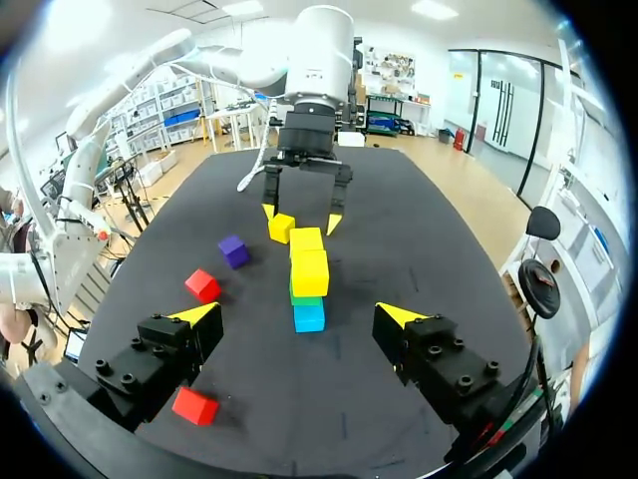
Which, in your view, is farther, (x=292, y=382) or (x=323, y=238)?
(x=323, y=238)

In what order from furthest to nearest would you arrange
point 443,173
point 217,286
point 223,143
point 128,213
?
1. point 223,143
2. point 443,173
3. point 128,213
4. point 217,286

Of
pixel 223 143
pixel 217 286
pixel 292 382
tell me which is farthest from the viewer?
pixel 223 143

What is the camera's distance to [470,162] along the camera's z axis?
9.055 feet

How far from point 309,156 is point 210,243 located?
0.686ft

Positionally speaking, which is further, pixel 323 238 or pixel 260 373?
pixel 323 238

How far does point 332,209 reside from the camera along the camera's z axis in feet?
1.025

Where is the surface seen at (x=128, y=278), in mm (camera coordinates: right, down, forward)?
(-303, 80, 260)

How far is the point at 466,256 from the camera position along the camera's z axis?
10.97 inches

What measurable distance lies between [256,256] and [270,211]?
0.254ft

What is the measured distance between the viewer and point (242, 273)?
0.278m

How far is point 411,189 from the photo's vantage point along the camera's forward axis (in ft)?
1.451

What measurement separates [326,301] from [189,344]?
0.639 ft

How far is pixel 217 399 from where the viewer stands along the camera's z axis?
0.149 m

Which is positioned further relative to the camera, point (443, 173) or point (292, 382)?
point (443, 173)

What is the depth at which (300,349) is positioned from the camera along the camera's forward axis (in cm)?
19.7

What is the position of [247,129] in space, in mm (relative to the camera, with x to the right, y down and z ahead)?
(-1073, -1926, 3514)

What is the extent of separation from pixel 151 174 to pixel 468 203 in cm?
398.8

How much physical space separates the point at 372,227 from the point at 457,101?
5.292 m

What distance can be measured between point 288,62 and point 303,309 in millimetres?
348

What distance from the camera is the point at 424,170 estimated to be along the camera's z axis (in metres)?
2.339

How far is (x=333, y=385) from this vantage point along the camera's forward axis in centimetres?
16.6

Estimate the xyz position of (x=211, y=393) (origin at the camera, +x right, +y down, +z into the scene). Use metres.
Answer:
(-0.096, 0.166, 0.153)
